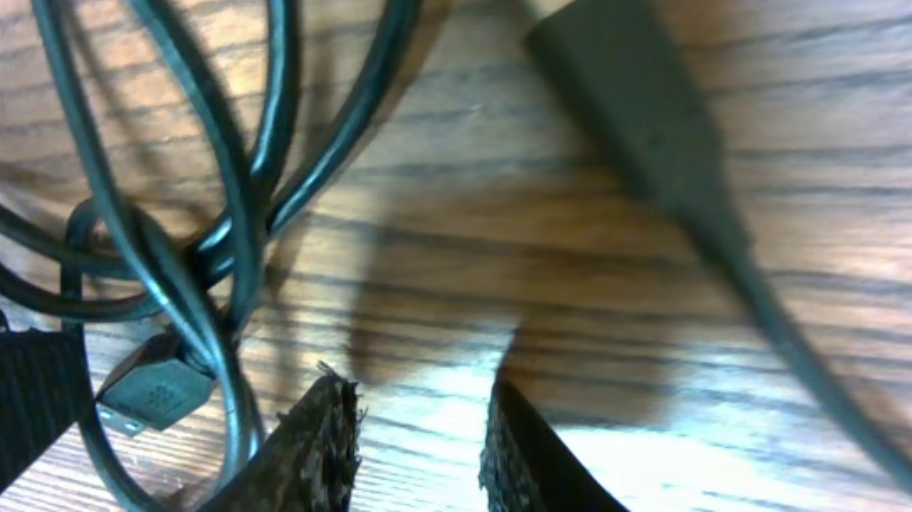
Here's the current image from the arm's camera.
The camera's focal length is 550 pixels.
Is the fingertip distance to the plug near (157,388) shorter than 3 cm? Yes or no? No.
